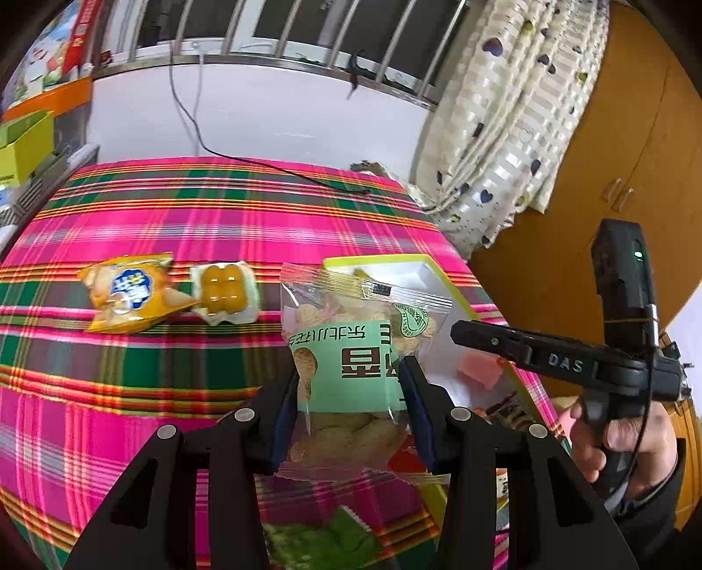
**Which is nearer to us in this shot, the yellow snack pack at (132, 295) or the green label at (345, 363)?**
That would be the green label.

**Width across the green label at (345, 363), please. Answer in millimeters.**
Looks like 36mm.

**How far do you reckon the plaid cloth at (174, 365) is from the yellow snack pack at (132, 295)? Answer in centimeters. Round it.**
That's roughly 7cm.

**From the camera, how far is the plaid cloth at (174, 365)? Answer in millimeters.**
The plaid cloth at (174, 365) sits about 180mm away.

